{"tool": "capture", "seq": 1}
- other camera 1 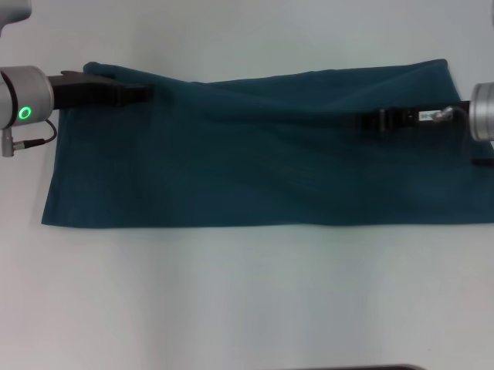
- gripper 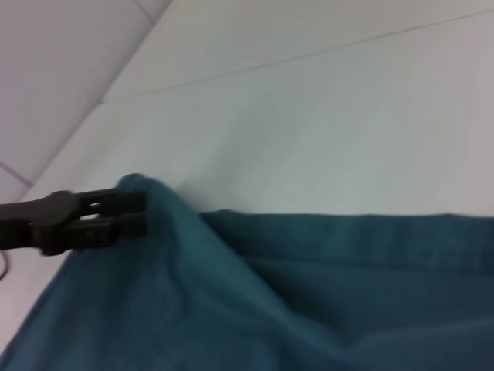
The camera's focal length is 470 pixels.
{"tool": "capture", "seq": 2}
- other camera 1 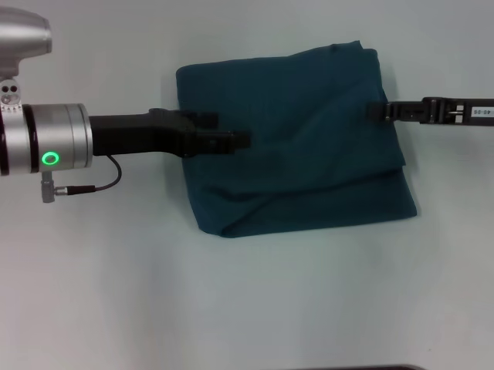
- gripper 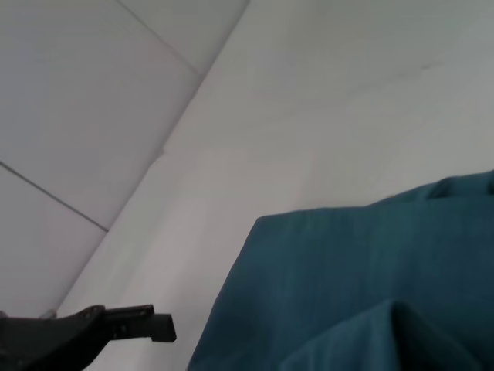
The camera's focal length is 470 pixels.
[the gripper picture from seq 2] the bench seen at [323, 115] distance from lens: 53.0 centimetres
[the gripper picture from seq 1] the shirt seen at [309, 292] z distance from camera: 28.3 centimetres
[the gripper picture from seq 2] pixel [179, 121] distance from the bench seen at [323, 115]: 49.3 centimetres
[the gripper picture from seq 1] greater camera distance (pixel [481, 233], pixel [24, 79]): pixel [24, 79]
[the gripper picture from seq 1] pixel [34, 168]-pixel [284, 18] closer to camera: pixel [284, 18]
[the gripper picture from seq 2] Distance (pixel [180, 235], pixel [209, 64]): 52.5 centimetres
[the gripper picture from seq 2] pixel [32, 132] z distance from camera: 80.9 centimetres
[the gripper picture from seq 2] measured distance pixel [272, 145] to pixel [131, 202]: 39.5 centimetres
